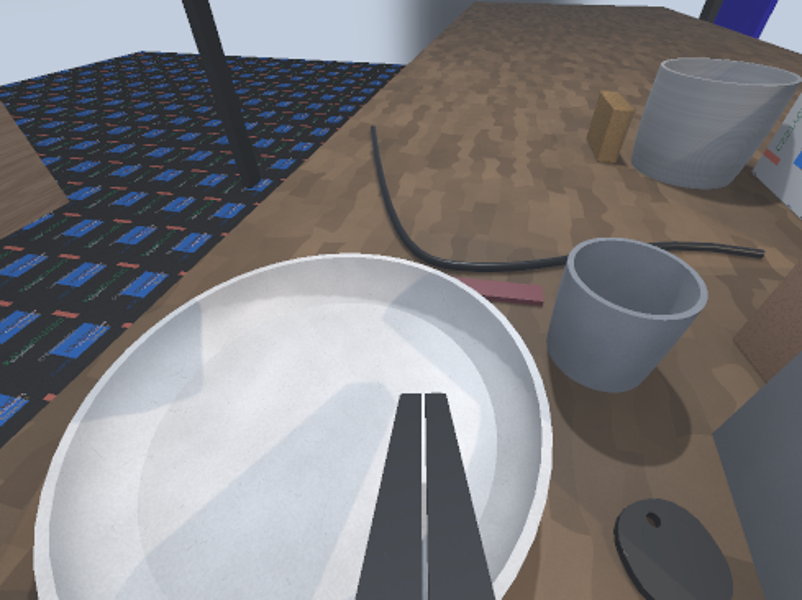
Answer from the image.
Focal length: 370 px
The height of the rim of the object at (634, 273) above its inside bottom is 39 mm.
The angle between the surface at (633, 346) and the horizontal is 88 degrees.
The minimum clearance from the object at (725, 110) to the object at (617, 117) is 8 mm.
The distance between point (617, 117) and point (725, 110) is 68 mm.
